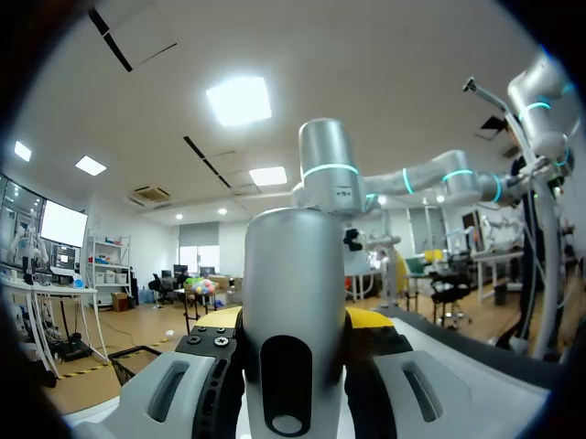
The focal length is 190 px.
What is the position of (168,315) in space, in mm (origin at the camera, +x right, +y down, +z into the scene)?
(-2590, 1794, 2940)

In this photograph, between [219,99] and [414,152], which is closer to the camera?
[219,99]

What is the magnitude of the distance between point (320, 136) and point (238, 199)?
162.96 inches

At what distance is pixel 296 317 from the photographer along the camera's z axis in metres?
0.073

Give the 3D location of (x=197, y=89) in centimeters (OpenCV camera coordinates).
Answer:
(-99.5, -136.4, 137.3)

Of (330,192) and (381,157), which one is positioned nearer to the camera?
(330,192)

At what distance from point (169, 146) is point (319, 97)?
2.057 meters

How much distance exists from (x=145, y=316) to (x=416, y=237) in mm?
6745

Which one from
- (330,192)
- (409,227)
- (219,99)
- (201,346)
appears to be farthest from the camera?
(409,227)

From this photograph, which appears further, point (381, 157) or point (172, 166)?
point (381, 157)

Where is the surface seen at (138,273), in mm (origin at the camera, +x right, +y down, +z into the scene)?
(-4047, 1189, 3612)

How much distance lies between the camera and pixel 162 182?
2.964m

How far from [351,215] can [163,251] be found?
5.902 metres

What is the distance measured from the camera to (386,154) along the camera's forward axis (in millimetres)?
2817

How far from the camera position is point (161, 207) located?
4029mm

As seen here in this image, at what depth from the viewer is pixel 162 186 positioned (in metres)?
3.100

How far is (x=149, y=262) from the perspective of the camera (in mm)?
4054

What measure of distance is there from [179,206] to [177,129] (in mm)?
2693

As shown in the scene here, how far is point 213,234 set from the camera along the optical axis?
5190 mm

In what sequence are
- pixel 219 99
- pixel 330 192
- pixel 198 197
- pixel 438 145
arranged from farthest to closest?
1. pixel 198 197
2. pixel 438 145
3. pixel 219 99
4. pixel 330 192

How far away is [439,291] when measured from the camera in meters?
1.862

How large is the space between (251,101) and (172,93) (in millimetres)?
869

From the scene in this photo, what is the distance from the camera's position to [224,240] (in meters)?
5.184
